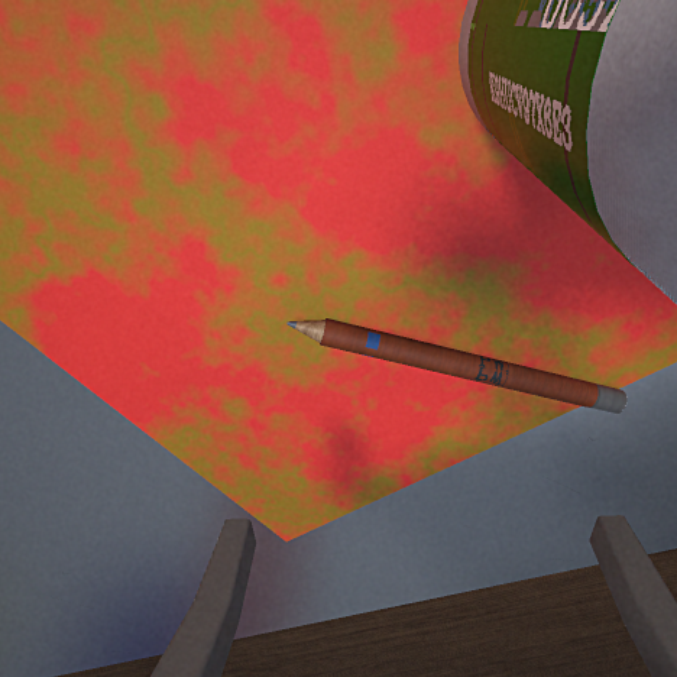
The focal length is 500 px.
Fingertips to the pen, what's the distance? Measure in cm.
8.2
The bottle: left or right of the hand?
right
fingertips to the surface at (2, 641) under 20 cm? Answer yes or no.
No
